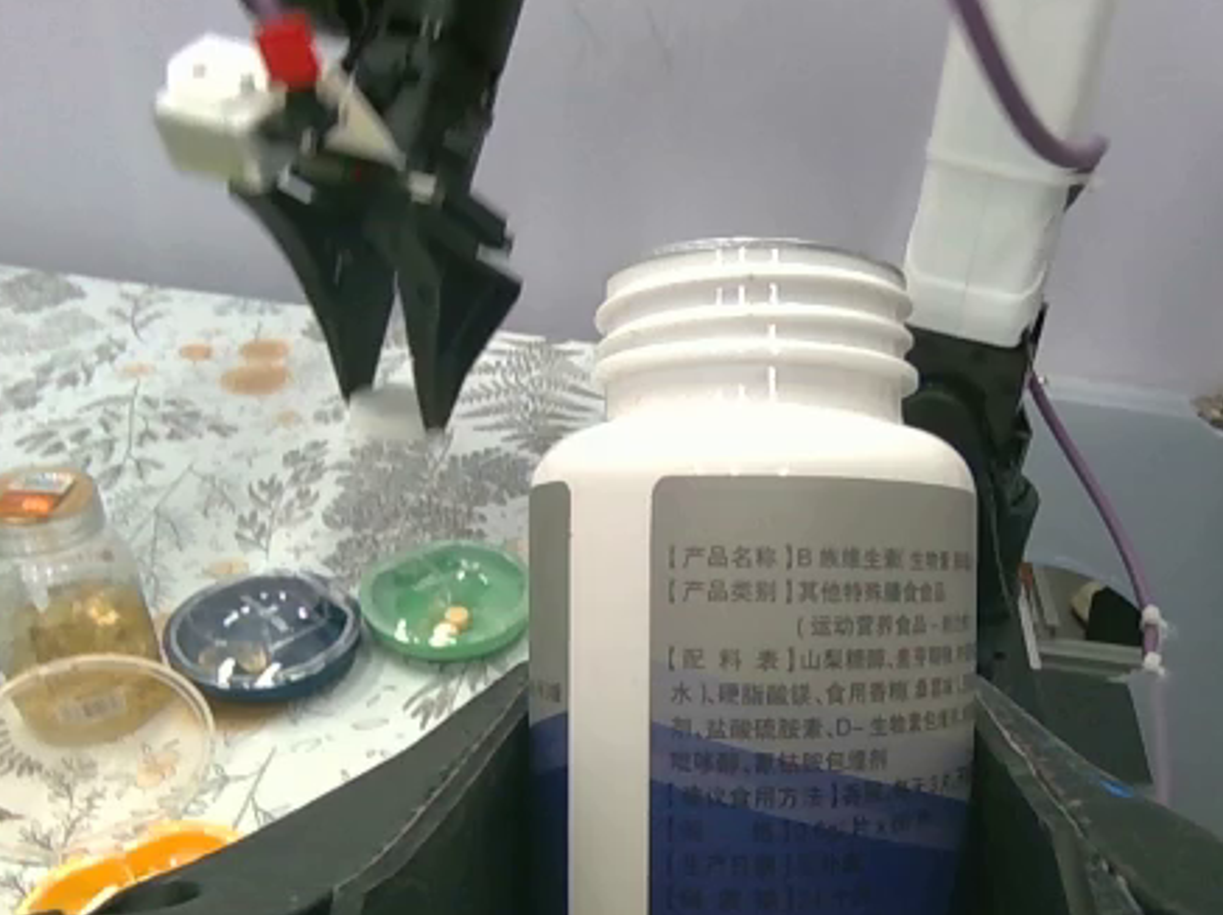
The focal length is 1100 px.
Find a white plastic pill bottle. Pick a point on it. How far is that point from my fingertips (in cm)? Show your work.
Where the fingertips would meet: pixel (754, 694), depth ≈ 14.9 cm
White plastic pill bottle: pixel (751, 544), depth ≈ 10.2 cm
Ahead = object depth - fingertip depth = 10.2 - 14.9 = -4.7 cm
Right of the fingertips ≈ 0.0 cm
Down from the fingertips ≈ -2.0 cm
Total distance = sqrt(ahead^2 + right^2 + down^2) = sqrt((-4.7)^2 + 0.0^2 + (-2.0)^2) = 5.1 cm
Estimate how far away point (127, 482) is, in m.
0.545
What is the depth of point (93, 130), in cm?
72.1
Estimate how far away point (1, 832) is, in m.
0.370
